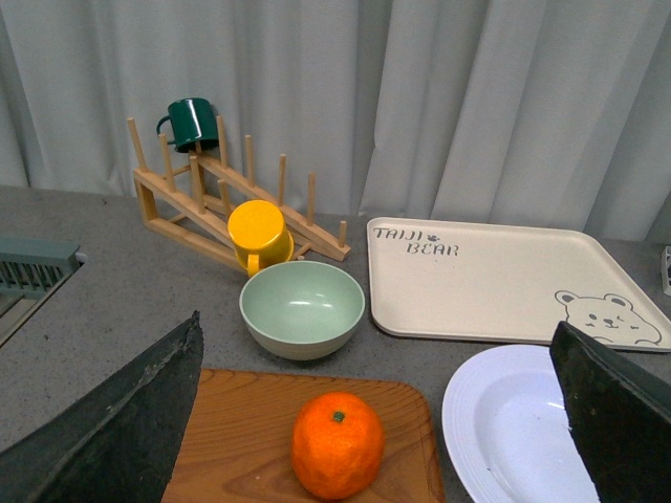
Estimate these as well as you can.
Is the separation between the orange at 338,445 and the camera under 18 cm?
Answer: No
